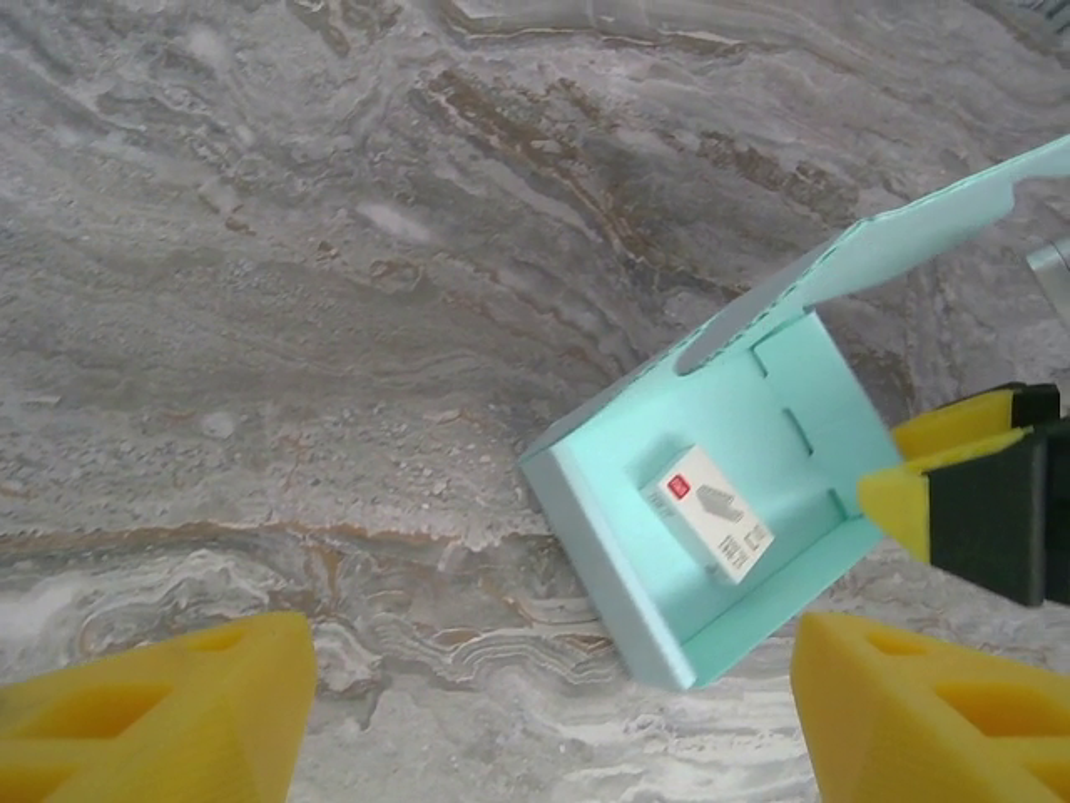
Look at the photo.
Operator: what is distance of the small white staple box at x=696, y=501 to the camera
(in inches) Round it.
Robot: 11 inches.
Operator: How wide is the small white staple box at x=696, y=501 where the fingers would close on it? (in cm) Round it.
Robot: 3 centimetres.
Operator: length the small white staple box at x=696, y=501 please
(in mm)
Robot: 55 millimetres.
